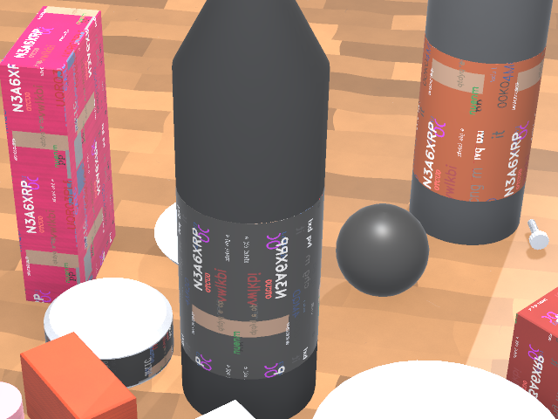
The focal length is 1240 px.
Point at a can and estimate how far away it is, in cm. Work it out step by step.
Location: (117, 326)
Opposite edges: (61, 294), (171, 355)
Apparent span = √((171 − 61)² + (355 − 294)²) = 126 px
Real span ≈ 8.5 cm
Distance from the camera = focal length × real span ÷ apparent span = 1240 × 8.5 ÷ 126 = 83.7 cm
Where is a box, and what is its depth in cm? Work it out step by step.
Location: (59, 149)
Opposite edges: (48, 6), (66, 290)
Apparent span = √((66 − 48)² + (290 − 6)²) = 285 px
Real span ≈ 19.7 cm
Distance from the camera = focal length × real span ÷ apparent span = 1240 × 19.7 ÷ 285 = 85.7 cm
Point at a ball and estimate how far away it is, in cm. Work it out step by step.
Location: (382, 250)
Opposite edges: (349, 217), (415, 283)
Apparent span = √((415 − 349)² + (283 − 217)²) = 93 px
Real span ≈ 6.6 cm
Distance from the camera = focal length × real span ÷ apparent span = 1240 × 6.6 ÷ 93 = 88.0 cm
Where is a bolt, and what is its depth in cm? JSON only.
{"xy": [537, 236], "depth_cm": 94.5}
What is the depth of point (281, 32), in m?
0.66
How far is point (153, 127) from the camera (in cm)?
110.0
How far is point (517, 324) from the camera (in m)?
0.78
